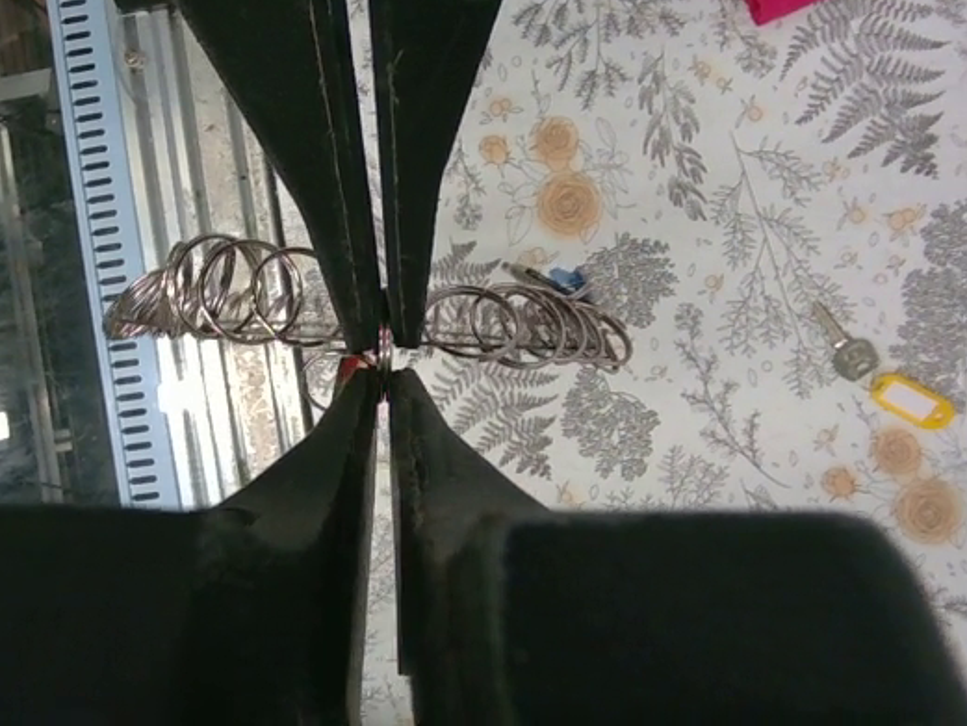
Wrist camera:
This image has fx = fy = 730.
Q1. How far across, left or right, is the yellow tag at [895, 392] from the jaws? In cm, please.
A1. 30.7 cm right.

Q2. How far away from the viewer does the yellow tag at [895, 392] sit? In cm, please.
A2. 43.5 cm.

